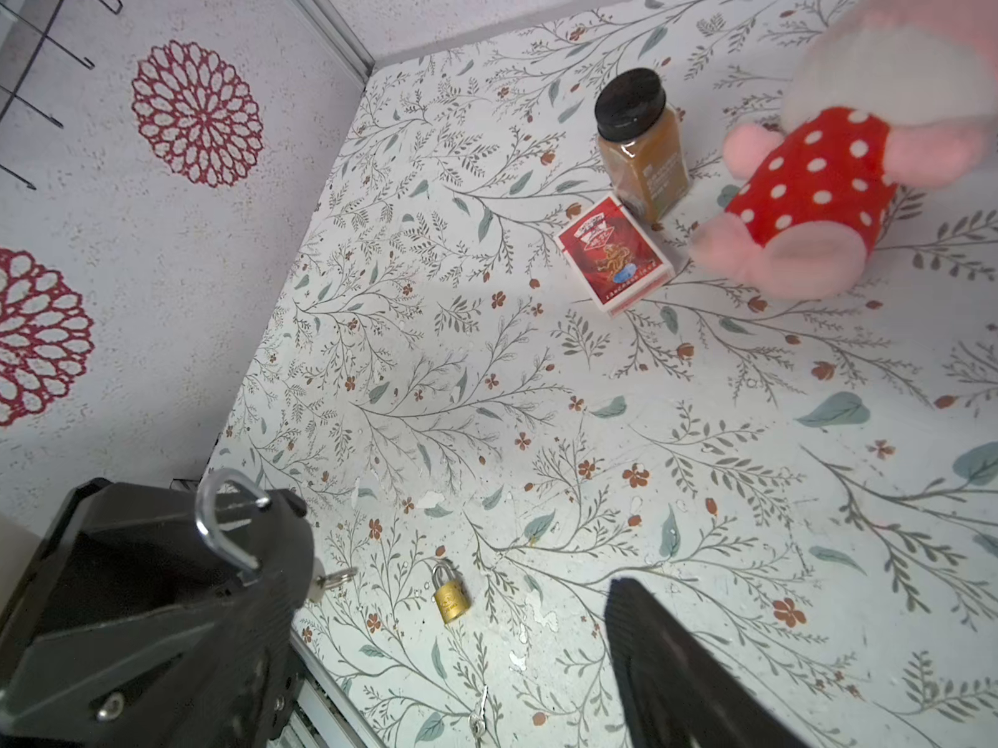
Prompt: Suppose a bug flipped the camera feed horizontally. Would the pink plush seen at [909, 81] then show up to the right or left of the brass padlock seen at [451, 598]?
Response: left

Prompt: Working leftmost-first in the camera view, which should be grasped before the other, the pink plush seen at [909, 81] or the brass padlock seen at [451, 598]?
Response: the brass padlock

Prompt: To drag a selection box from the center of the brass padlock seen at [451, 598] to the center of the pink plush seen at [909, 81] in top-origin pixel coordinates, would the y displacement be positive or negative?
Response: negative

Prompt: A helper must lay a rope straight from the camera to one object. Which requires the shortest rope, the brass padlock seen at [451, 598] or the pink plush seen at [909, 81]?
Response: the pink plush

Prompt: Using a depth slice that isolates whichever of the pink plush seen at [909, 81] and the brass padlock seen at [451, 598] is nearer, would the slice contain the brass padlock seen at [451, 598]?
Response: no

